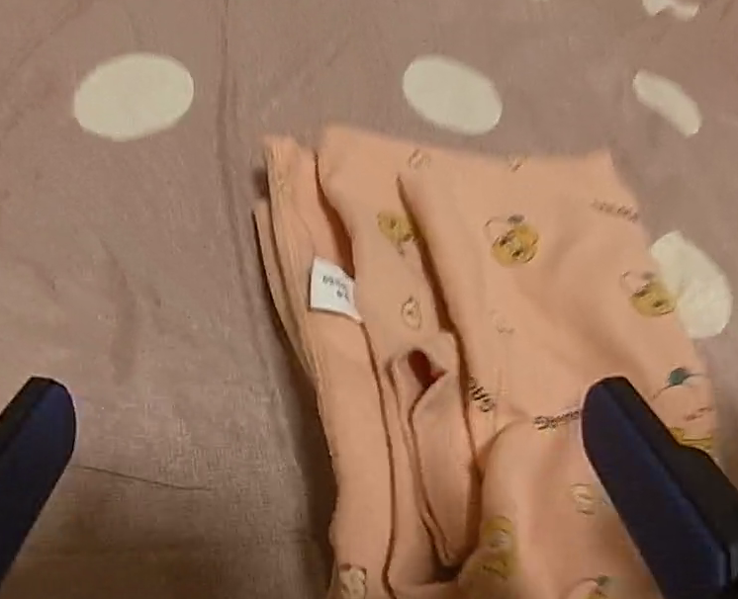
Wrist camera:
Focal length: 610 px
Relative to the peach garment at (493, 385), the dotted bedspread at (156, 196) is further back by 3.9 cm.
Relative to point (547, 477), point (526, 132) is further back by 15.1 cm.
Relative to point (380, 534), point (437, 358) is further back by 4.0 cm.
Relative to point (685, 474), point (290, 232) is further back by 15.3 cm.
The depth of point (520, 456) is 20.8 cm.
